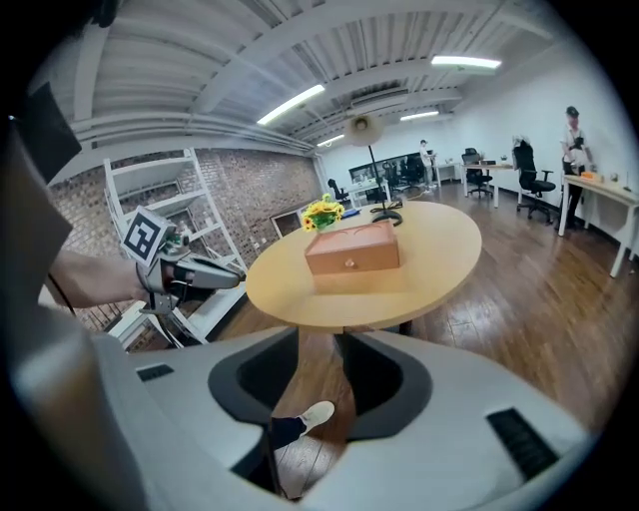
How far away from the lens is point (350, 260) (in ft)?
1.171

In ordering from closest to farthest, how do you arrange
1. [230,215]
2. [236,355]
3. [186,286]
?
[236,355] < [186,286] < [230,215]

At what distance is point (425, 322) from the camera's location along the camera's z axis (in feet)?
2.621

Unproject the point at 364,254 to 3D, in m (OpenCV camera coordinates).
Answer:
(0.101, -0.001, 0.338)

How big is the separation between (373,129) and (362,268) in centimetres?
46.4

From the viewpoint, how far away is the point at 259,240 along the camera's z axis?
2.763 metres

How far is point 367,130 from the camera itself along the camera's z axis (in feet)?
1.353

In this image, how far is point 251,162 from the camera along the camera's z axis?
9.123 feet

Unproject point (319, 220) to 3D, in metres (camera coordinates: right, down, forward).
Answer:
(-0.007, -0.127, 0.548)

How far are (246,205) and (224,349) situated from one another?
9.930 feet

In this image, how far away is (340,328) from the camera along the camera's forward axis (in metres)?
0.243

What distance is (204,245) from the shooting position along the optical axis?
1.740 metres

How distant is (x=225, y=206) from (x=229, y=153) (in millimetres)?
1148

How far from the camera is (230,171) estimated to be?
2.304 m

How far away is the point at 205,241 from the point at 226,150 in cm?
184.8

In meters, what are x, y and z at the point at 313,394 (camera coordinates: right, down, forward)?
(-0.044, 0.767, 0.646)

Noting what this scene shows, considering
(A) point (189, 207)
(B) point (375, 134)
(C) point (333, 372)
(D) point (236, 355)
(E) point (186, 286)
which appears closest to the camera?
(D) point (236, 355)

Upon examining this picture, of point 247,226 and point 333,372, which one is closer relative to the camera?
point 333,372

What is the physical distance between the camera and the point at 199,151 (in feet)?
5.745

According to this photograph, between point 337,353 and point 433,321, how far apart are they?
64.3cm

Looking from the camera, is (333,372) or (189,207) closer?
(333,372)

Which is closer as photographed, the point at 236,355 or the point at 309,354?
the point at 236,355

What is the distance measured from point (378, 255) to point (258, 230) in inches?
111.34
